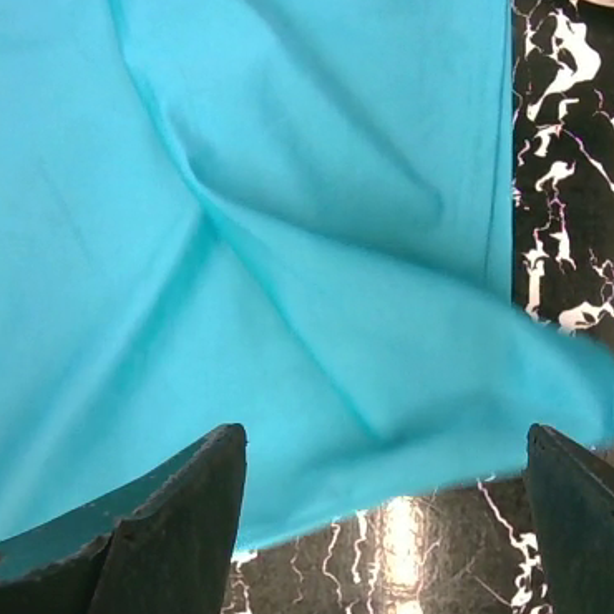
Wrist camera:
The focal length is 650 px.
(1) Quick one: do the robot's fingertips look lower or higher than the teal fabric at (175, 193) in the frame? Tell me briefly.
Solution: The robot's fingertips are lower in the frame.
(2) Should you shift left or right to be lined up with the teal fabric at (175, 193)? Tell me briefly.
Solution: Hmm, left.
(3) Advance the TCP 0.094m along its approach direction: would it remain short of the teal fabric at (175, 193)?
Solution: Yes
